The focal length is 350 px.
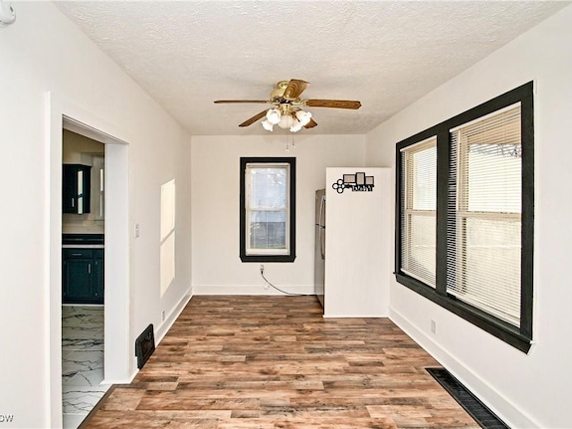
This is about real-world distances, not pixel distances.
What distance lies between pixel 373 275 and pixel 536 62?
307 centimetres

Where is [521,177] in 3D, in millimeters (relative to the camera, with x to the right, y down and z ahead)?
(1546, -241, 2301)

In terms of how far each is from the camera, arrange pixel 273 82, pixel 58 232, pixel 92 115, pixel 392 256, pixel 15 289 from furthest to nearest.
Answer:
pixel 392 256
pixel 273 82
pixel 92 115
pixel 58 232
pixel 15 289

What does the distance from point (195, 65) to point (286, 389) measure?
8.72 feet

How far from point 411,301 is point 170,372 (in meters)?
2.66

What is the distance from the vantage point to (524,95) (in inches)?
88.6

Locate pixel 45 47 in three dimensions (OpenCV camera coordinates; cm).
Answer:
(-125, -87, 178)

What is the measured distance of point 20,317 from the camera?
5.29 feet

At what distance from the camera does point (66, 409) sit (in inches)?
98.6

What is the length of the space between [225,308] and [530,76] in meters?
4.28

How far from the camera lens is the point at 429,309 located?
353 centimetres

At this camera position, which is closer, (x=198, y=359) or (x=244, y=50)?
(x=244, y=50)

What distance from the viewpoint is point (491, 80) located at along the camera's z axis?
2.57 metres

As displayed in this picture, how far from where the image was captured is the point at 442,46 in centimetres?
240

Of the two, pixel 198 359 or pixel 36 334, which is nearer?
pixel 36 334

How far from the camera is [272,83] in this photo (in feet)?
10.1

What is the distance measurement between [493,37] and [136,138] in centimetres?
286

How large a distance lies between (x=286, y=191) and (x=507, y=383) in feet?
13.1

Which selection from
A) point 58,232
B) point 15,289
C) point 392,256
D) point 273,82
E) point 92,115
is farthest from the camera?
point 392,256

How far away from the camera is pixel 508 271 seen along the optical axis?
97.2 inches

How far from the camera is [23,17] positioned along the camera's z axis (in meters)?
1.62

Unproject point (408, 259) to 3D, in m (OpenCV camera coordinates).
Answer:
(1.48, 0.54, 4.22)

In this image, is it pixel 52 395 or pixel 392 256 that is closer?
pixel 52 395
